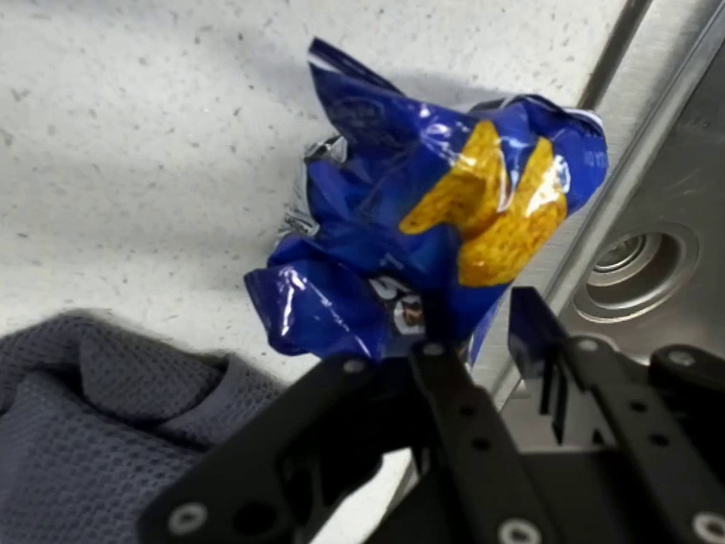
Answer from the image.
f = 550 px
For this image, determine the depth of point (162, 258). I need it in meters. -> 0.218 meters
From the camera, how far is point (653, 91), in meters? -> 0.203 meters
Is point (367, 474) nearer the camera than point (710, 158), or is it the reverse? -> point (367, 474)
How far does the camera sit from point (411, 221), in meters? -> 0.127 meters
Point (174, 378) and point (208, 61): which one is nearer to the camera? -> point (208, 61)
